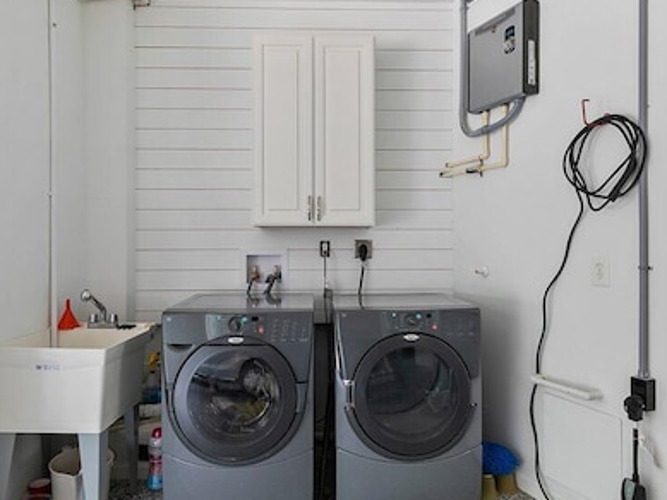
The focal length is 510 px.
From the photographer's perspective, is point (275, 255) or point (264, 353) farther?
point (275, 255)

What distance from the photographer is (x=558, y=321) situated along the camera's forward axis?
7.48ft

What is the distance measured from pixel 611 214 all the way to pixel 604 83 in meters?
0.54

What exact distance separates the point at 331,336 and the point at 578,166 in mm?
1333

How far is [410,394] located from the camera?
228 centimetres

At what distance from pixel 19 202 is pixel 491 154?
7.64ft

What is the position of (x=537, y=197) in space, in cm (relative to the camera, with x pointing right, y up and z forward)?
(98, 25, 241)

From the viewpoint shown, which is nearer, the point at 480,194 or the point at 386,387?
the point at 386,387

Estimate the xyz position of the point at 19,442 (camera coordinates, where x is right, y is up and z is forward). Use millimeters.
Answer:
(-1445, -890, 2379)

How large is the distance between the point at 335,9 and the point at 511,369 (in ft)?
7.50

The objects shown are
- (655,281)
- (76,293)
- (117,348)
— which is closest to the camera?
(655,281)

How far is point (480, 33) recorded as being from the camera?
2733 millimetres

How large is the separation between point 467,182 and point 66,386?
2.28 m

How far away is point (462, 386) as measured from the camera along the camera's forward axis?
7.46 ft

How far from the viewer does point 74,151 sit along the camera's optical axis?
9.04ft

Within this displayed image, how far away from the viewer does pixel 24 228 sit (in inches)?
91.6

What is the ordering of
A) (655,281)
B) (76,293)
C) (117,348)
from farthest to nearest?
(76,293) → (117,348) → (655,281)

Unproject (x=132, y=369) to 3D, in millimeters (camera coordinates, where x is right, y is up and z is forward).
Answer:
(-951, -566, 2438)

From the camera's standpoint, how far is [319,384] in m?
2.83

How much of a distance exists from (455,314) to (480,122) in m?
1.20

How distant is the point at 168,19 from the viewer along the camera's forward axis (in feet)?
9.83

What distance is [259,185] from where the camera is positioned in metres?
2.79
